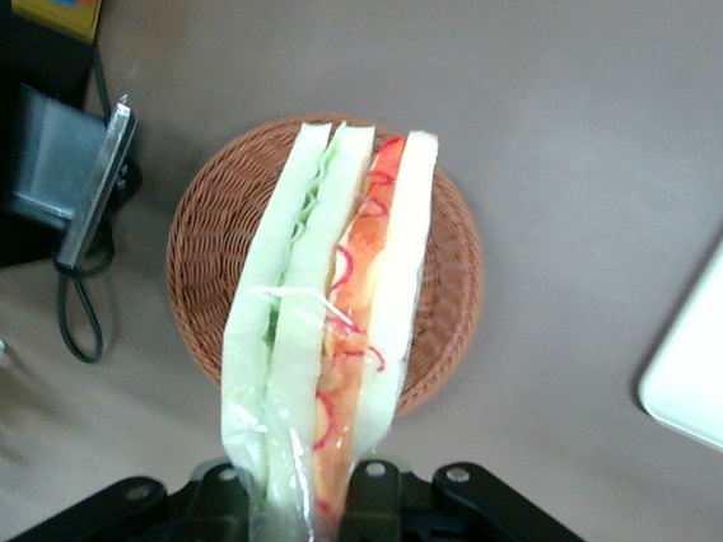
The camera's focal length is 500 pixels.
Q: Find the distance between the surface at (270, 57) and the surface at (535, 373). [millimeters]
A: 412 mm
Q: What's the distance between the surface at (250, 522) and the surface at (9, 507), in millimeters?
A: 702 mm
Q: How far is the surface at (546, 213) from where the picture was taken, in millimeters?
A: 472 mm
